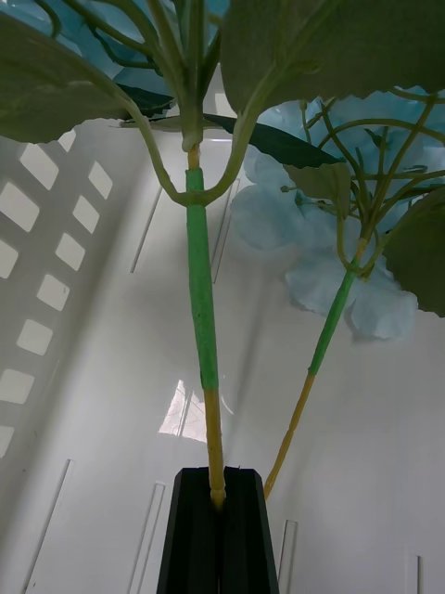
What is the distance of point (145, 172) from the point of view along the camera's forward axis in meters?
0.249

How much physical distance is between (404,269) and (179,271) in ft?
0.393

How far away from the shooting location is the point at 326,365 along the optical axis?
0.576ft

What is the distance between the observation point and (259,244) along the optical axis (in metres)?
0.206

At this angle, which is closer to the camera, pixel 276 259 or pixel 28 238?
pixel 28 238

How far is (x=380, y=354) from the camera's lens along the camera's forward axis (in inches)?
6.82

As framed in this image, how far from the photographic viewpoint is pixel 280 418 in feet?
0.558

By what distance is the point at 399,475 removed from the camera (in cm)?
15.2

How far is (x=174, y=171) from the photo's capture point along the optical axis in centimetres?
24.6

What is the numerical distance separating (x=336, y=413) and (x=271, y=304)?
0.062m

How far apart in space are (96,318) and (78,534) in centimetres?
10.5

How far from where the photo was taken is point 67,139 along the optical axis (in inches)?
7.51

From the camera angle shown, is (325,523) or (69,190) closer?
(325,523)

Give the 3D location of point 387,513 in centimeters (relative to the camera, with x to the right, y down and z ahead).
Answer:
(6.8, 8.9, 14.8)

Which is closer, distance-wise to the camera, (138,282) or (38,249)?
(38,249)

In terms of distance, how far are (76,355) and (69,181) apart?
95 mm

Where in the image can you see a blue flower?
(279, 149)

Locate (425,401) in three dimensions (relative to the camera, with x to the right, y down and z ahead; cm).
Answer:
(9.2, 4.7, 16.1)
